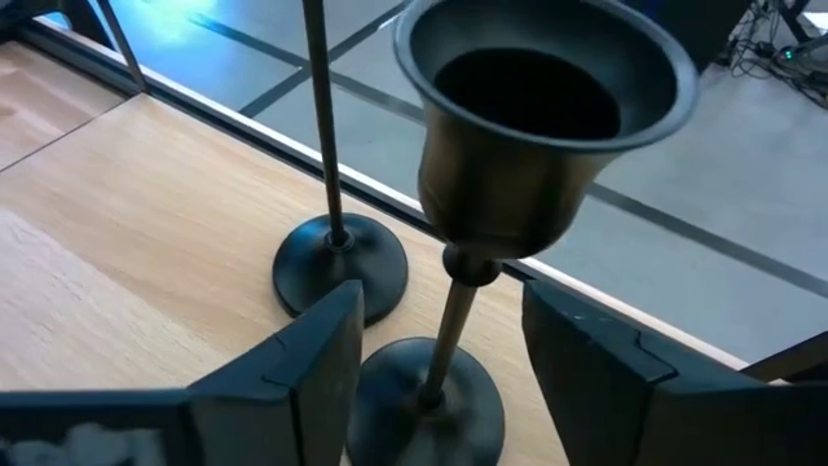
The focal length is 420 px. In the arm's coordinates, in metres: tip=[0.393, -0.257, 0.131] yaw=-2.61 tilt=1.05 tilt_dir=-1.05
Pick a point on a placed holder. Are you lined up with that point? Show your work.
Placed holder: pixel (340, 247)
Where the gripper would land, going straight down: (452, 303)
Gap right in the picture ≈ -0.044 m
Gap up in the picture ≈ 0.068 m
Picture right, in the arm's axes = (cos(yaw), sin(yaw)) = (cos(-2.61), sin(-2.61)) = (-0.862, -0.507)
Picture up, in the arm's axes = (-sin(yaw), cos(yaw)) = (0.507, -0.862)
Move = gap right × picture right + gap up × picture up = -0.044 × (-0.862, -0.507) + 0.068 × (0.507, -0.862) = (0.072, -0.036) m
Goal = tip + move = (0.393, -0.257) + (0.072, -0.036) = (0.465, -0.293) m
Distance to move = √(0.072² + (-0.036)²) = 0.080 m
Lined up (within 0.02 m)? 0.080 ≥ 0.02, so no
